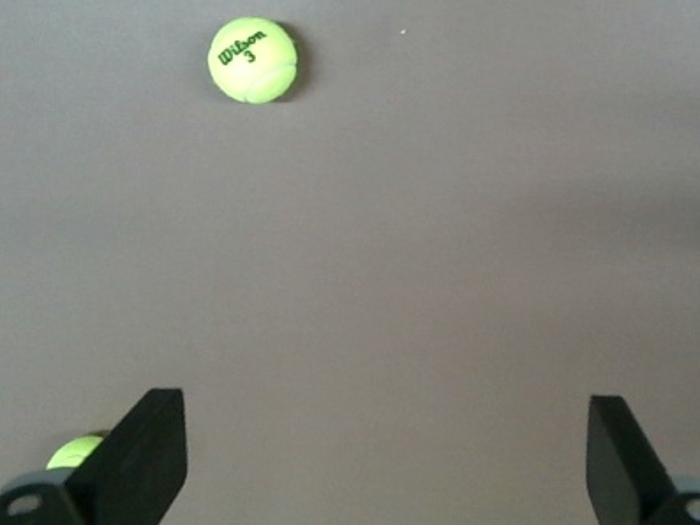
the tennis ball at (254, 60) how wide
(in inches)
Answer:
2.7 inches
I'd like the distance from the camera to the tennis ball at (254, 60). (in inches)
Answer:
20.7 inches
